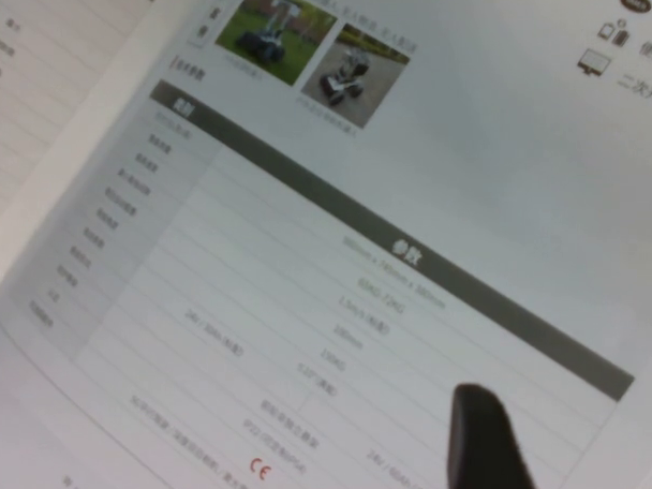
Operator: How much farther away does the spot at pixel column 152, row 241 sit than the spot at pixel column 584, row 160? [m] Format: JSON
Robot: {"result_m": 0.034}
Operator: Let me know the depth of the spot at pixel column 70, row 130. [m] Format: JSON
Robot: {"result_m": 0.243}
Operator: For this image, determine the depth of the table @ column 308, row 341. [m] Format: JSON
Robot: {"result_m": 0.196}
